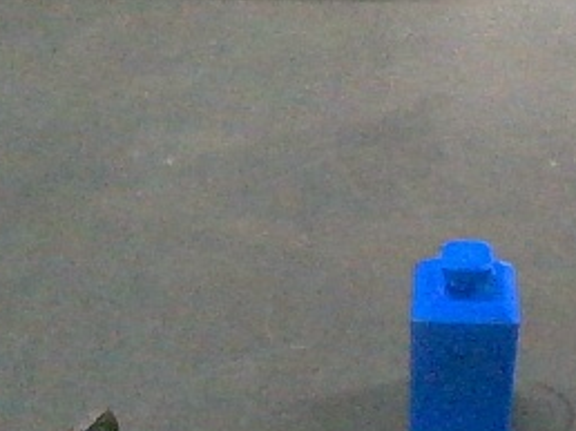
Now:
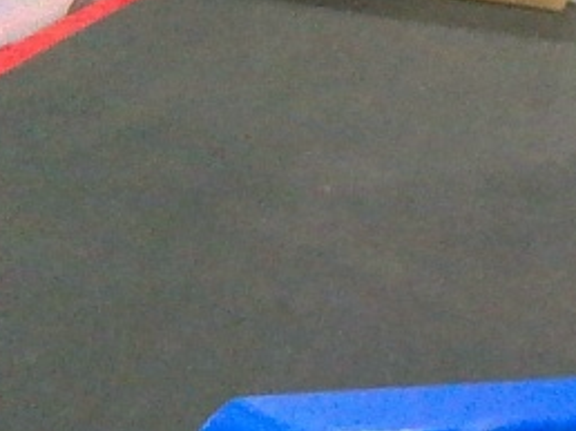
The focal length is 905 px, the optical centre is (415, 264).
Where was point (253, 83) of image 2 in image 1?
[70, 72]
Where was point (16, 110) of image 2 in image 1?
out of view
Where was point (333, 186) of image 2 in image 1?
[175, 158]
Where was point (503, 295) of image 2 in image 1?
[373, 236]
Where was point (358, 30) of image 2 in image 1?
[176, 11]
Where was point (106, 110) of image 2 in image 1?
out of view
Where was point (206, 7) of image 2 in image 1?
[5, 6]
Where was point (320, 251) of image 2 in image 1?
[171, 221]
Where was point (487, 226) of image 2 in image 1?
[345, 175]
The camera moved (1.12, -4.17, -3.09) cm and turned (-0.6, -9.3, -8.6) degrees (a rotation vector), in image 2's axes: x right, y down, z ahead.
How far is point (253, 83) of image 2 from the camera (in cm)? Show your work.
In image 1: (70, 72)
Lens distortion: small
Without the rotation = (70, 72) rotated by (0.6, 9.3, 8.6) degrees = (260, 34)
Shift in y = 34 - 83 = -49 px
Pixels from centre = 34 - 264 = -230 px
Depth = (focal length * move down - pixels from centre * move ahead) / shift = (905 * (-4.17) - (-230) * (-3.09)) / (-49) = (-3773.85 - 710.7) / (-49) = -4484.55 / (-49) = 91.5 cm
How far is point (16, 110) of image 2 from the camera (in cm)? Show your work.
In image 1: out of view, so can't triangulate
Depth ≈ 81.5 cm
